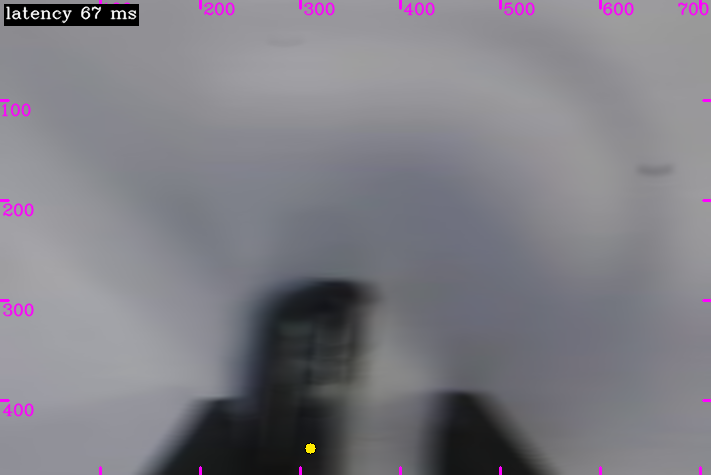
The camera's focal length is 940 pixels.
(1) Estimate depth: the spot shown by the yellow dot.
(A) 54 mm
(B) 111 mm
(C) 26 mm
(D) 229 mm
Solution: (B) 111 mm
